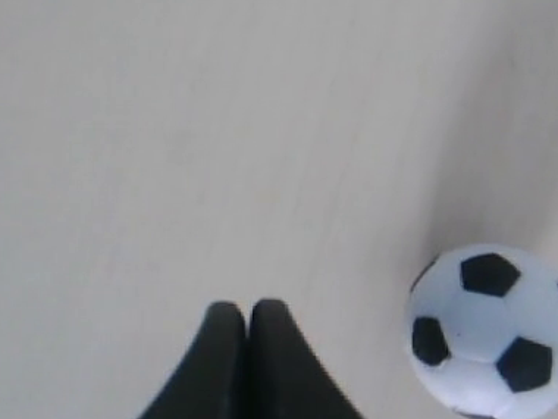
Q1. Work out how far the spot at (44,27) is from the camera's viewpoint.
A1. 143 millimetres

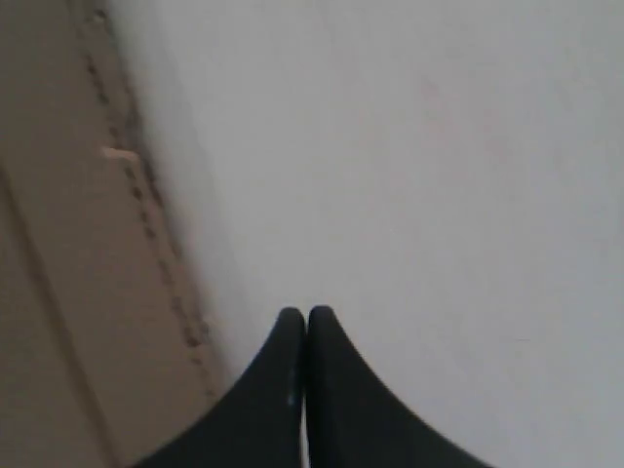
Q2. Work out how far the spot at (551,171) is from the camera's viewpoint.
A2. 217 millimetres

